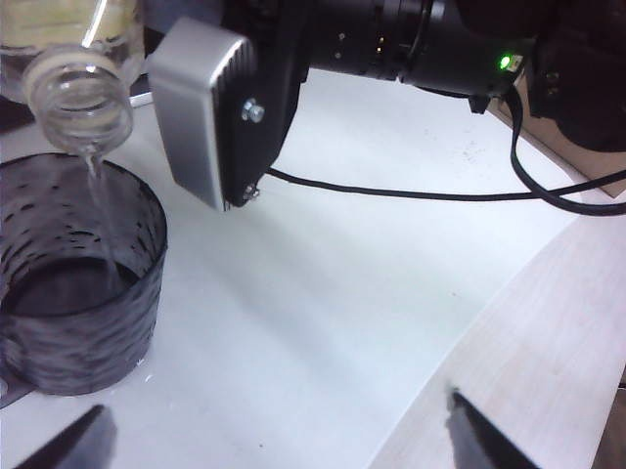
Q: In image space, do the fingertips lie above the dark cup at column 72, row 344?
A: no
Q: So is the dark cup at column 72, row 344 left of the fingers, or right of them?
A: left
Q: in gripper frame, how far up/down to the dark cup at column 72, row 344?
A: 45 mm down
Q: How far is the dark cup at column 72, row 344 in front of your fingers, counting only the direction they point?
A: 69 mm
